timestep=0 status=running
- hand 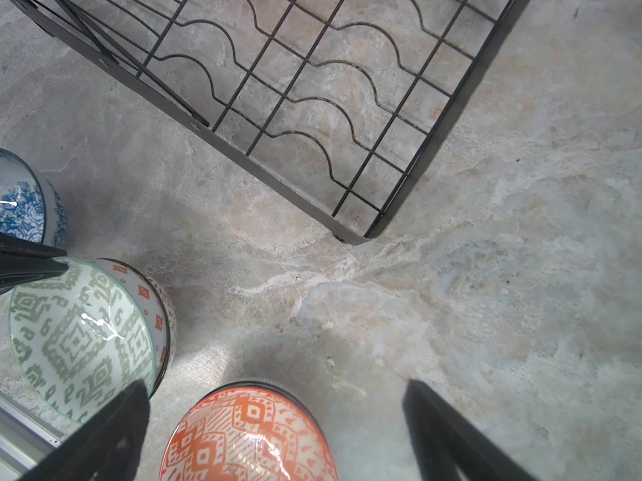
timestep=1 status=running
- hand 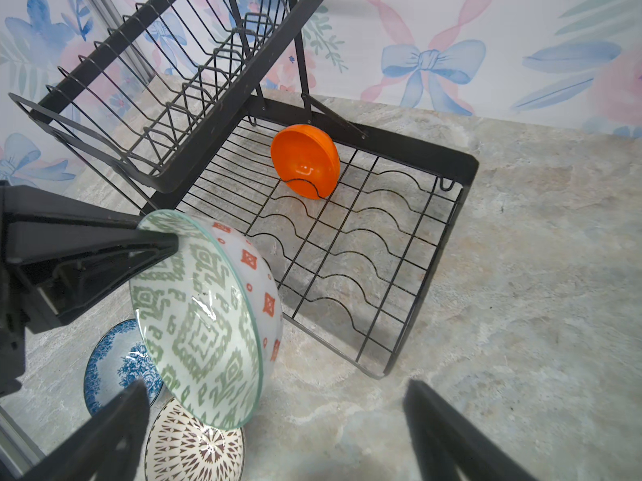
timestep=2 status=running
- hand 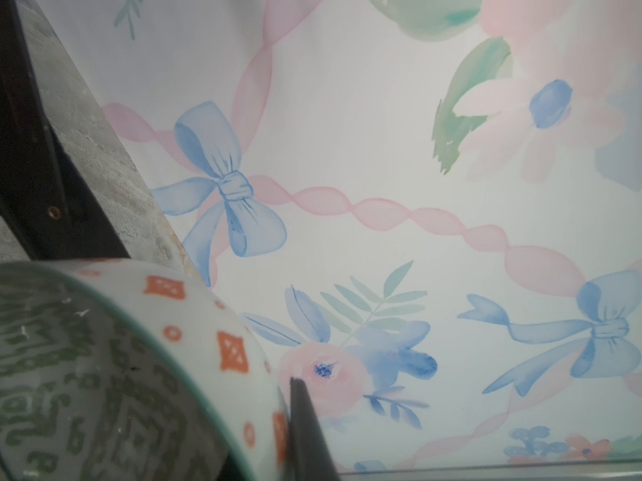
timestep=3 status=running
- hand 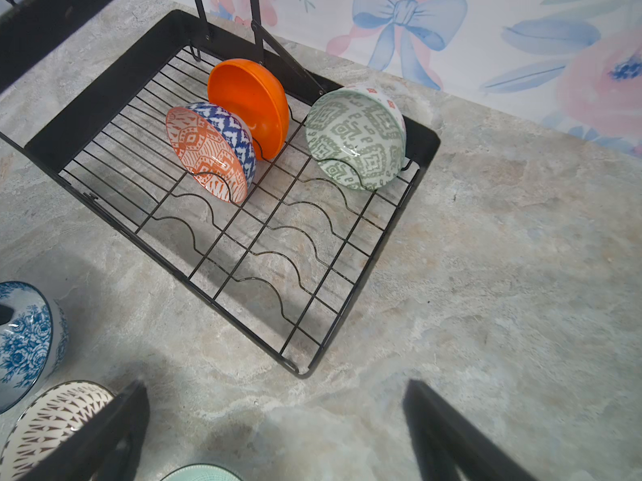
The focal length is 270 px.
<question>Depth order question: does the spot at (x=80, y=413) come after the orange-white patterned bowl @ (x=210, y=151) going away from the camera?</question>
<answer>No</answer>
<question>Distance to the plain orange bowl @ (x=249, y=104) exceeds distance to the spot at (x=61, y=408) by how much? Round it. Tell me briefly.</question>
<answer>0.10 meters farther.</answer>
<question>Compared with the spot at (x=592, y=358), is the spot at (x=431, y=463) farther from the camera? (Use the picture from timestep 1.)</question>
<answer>No</answer>
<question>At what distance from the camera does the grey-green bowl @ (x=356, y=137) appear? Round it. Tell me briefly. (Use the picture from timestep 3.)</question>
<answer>0.36 meters or so.</answer>
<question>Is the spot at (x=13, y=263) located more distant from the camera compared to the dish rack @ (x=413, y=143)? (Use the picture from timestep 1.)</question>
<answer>No</answer>
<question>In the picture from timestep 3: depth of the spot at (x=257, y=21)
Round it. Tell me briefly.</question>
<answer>Depth: 0.31 meters.</answer>
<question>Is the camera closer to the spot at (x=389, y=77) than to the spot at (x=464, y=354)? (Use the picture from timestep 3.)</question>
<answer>No</answer>
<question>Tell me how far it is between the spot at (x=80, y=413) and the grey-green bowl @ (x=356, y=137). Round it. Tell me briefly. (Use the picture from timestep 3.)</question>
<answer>approx 0.42 meters</answer>
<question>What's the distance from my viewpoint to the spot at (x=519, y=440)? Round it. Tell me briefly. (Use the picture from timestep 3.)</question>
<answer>It's roughly 0.30 meters from the lens.</answer>
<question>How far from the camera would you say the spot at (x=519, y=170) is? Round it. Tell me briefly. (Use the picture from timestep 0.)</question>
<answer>That's 0.27 meters.</answer>
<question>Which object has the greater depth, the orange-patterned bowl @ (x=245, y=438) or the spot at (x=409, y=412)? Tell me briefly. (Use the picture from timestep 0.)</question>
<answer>My answer is the orange-patterned bowl @ (x=245, y=438).</answer>
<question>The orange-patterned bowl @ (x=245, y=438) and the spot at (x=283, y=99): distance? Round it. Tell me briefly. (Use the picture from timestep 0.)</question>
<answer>It's about 0.25 meters.</answer>
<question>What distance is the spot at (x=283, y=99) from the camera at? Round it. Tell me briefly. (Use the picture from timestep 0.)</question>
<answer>Looks like 0.25 meters.</answer>
